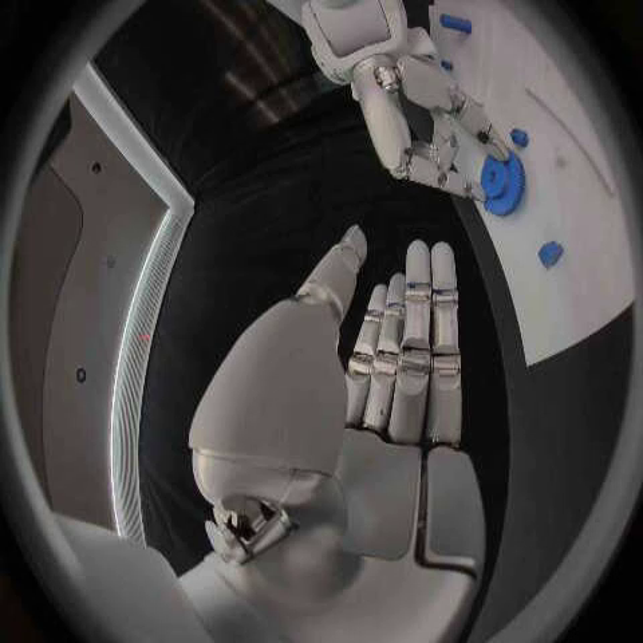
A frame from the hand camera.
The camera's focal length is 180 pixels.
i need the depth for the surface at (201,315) 89.7 cm
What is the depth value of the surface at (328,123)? 105.9 cm
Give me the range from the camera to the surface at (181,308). 97.9 cm
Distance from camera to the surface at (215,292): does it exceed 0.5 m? Yes
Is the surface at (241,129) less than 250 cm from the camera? Yes
